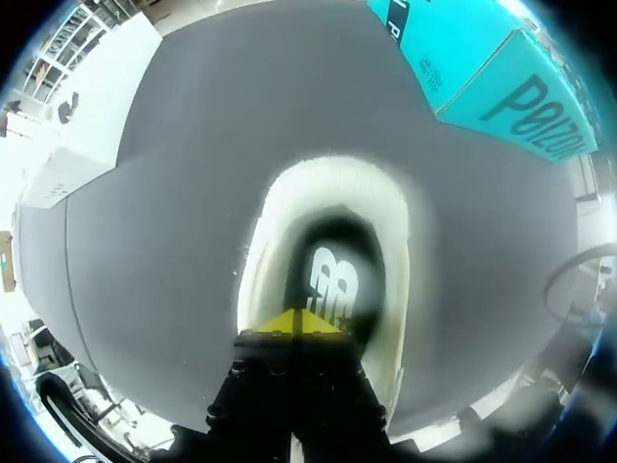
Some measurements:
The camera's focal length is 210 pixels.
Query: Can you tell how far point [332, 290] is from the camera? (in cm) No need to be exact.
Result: 11 cm
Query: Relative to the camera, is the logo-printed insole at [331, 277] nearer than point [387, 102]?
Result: Yes
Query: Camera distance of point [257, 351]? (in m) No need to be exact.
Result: 0.07 m
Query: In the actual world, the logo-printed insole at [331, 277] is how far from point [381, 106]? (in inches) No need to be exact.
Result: 7 in
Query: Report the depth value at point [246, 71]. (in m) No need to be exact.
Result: 0.17 m
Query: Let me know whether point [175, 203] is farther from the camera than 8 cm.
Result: Yes
